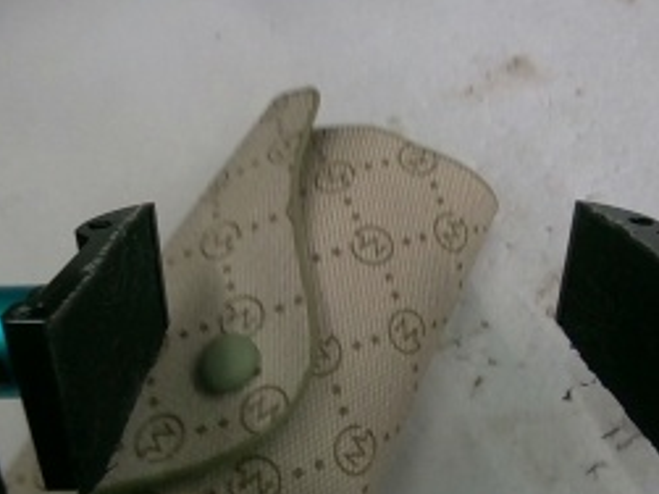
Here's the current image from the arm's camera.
Is the point at (324, 61) out past 80 mm from the camera?
A: Yes
B: No
A: Yes
What distance is the point at (45, 258) from the camera at?
A: 342 mm
B: 147 mm
C: 225 mm
B: 147 mm
i need the depth for the point at (589, 395)
A: 119 mm
B: 1007 mm
C: 243 mm
D: 495 mm
A: 119 mm
What distance is there between the point at (584, 143) and the point at (45, 258)?
A: 219 mm
B: 97 mm
C: 145 mm
D: 64 mm
C: 145 mm
which is deeper the point at (206, 466) or the point at (471, 240)
A: the point at (206, 466)
B: the point at (471, 240)
B: the point at (471, 240)
Camera distance of the point at (584, 143)?
A: 239 mm
B: 154 mm
B: 154 mm
How much distance lies between the point at (589, 395) and the point at (324, 61), point to point?
A: 72 mm
B: 120 mm
B: 120 mm
Distance of the point at (531, 340) from the lens?
A: 127 mm
B: 61 mm
A: 127 mm
